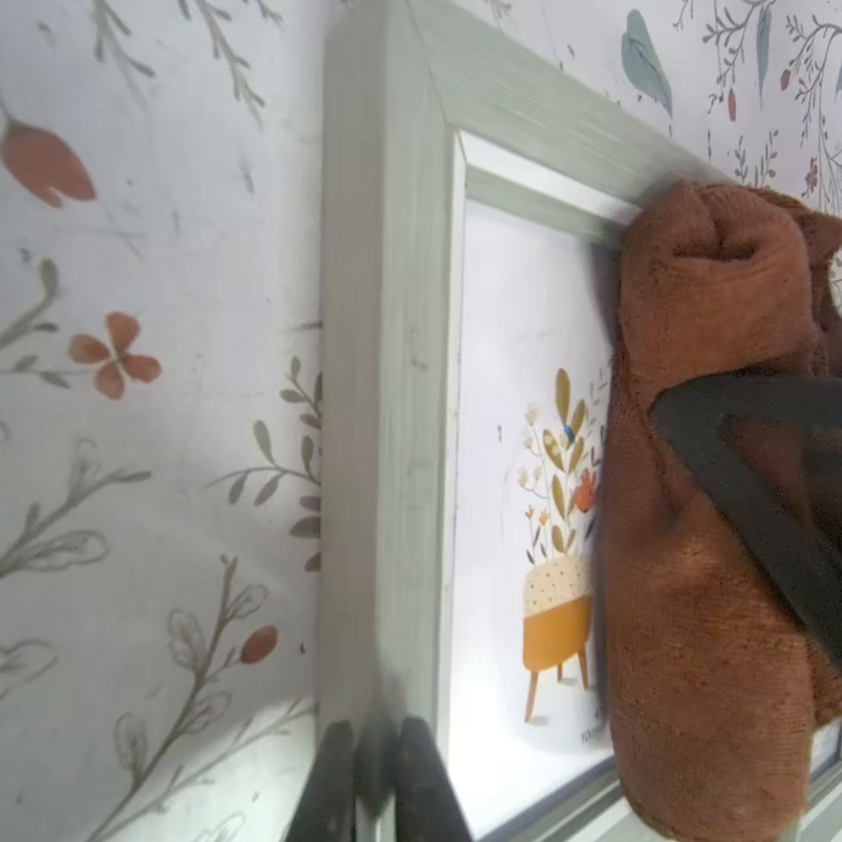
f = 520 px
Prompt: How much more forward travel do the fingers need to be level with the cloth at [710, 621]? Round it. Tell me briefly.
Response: It's 4 centimeters.

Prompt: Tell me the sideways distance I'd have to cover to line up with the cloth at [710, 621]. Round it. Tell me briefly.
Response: For the cloth at [710, 621]: 8 centimeters to the right.

